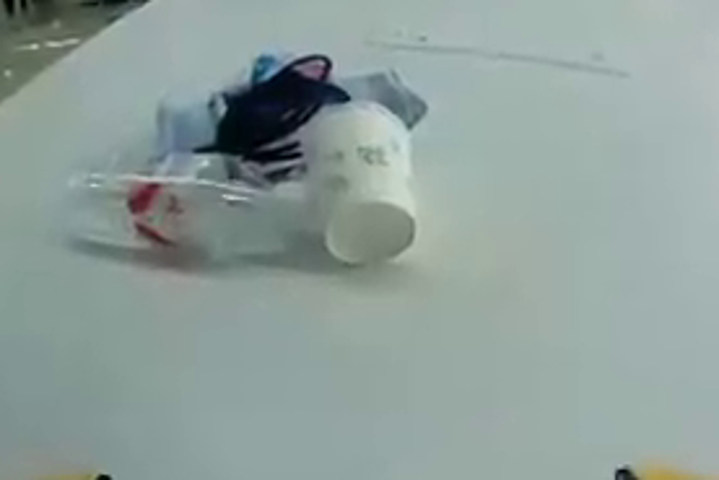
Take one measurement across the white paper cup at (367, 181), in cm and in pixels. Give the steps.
Actual size ≈ 6.0 cm
Edges: (309, 187), (412, 178)
Apparent size = √((412 - 309)² + (187 - 178)²) = 103 px
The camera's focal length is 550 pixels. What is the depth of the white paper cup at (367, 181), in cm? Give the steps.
Distance = focal length × actual size / apparent size = 550 × 6.0 / 103 = 32.0 cm
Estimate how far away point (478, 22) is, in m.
0.617
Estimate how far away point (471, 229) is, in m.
0.344
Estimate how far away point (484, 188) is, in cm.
37.4
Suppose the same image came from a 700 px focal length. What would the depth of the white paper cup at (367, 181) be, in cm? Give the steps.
Distance = focal length × actual size / apparent size = 700 × 6.0 / 103 = 40.8 cm
